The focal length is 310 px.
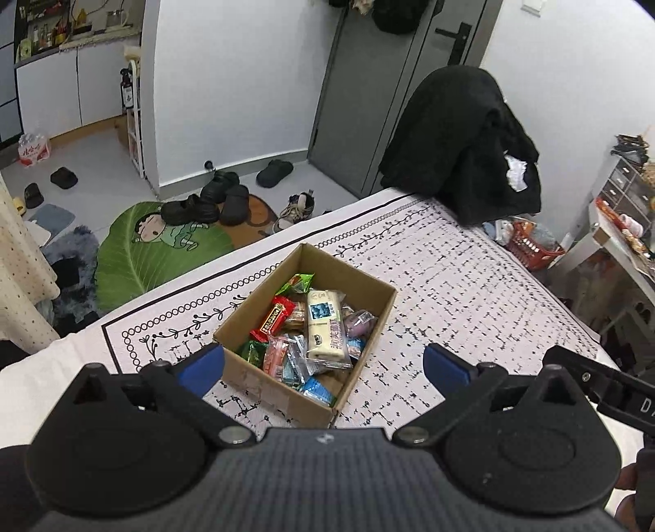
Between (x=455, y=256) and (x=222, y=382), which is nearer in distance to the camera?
(x=222, y=382)

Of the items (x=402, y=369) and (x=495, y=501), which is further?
(x=402, y=369)

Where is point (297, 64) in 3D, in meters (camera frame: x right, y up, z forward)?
(-0.130, 0.983, 1.189)

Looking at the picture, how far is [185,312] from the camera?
396 millimetres

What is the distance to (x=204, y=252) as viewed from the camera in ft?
3.413

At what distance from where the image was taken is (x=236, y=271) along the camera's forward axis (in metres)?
0.465

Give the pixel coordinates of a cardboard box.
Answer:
(370, 326)

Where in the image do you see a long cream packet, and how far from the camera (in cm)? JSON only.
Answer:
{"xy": [324, 326], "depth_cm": 35.9}

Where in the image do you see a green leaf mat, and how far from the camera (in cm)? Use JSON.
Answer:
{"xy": [159, 246], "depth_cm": 101.6}

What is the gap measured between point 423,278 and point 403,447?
508mm

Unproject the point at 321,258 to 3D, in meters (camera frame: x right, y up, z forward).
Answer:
(-0.004, 0.020, 0.413)

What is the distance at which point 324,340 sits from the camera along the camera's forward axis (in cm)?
34.2

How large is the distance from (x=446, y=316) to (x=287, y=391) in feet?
1.065

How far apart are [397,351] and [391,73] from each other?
3.962 ft

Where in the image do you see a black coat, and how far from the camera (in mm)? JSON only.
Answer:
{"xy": [462, 139], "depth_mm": 582}

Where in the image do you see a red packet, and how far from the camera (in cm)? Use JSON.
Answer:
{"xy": [276, 317], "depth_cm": 38.2}

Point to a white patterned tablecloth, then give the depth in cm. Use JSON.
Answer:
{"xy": [449, 295], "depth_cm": 52.1}

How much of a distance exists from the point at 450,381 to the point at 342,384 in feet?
0.926

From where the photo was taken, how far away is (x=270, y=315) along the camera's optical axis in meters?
0.384

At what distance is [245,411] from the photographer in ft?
1.079

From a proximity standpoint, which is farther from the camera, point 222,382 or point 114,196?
point 114,196

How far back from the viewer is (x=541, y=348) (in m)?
0.461

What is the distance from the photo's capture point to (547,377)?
0.074 m
